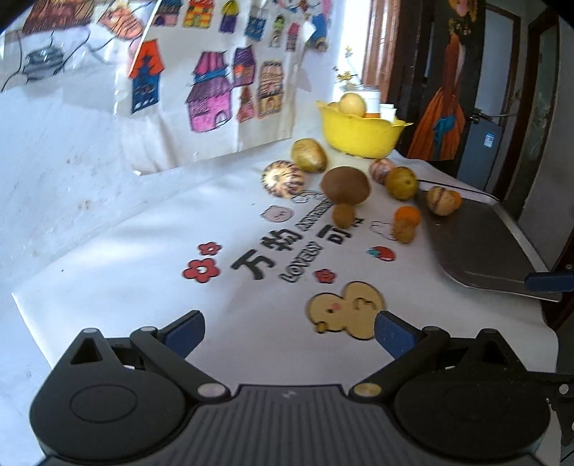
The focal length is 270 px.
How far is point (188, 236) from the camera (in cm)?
25.0
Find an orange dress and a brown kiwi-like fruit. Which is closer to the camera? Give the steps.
Orange dress: pixel (423, 148), depth ~ 94.1 cm
Brown kiwi-like fruit: pixel (345, 185), depth ~ 31.9 cm
Depths: 31.9 < 94.1
Answer: brown kiwi-like fruit
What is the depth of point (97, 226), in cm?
22.9
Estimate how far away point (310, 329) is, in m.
0.179
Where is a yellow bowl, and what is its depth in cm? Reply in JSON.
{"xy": [369, 138], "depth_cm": 48.4}
